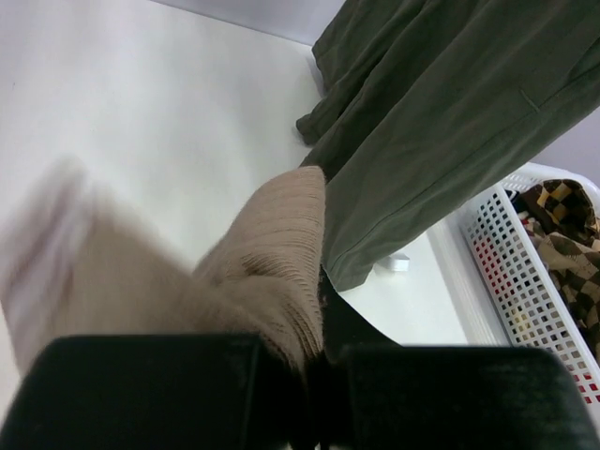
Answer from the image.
- the long olive-grey garment near column 441, row 112 range from camera: 25.7 cm
- the white basket near column 510, row 272 range from camera: 44.7 cm
- the surface at column 17, row 399 range from camera: 3.2 cm
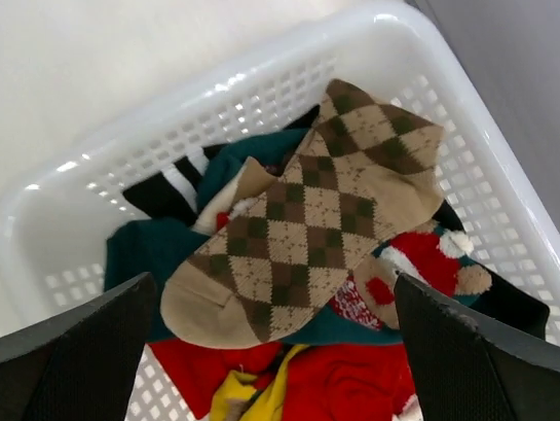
- the surface at column 171, row 25 range from camera: 32.9 cm
- the white basket near column 262, row 74 range from camera: 21.6 cm
- the tan argyle sock near column 314, row 218 range from camera: 24.4 cm
